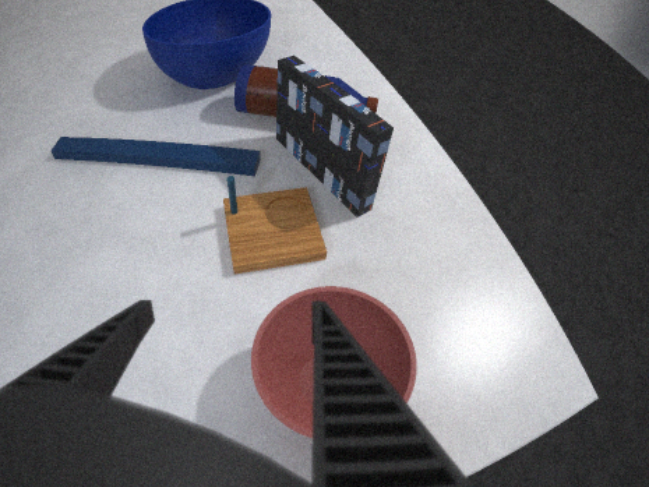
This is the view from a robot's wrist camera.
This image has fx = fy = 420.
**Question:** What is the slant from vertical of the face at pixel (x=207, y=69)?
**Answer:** 17 deg

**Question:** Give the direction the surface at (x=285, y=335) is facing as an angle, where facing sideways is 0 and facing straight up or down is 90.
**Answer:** 31 deg

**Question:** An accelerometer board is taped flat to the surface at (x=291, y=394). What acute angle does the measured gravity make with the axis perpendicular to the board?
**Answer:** 54 deg

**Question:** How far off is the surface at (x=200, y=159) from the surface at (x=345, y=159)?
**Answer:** 16.4 cm

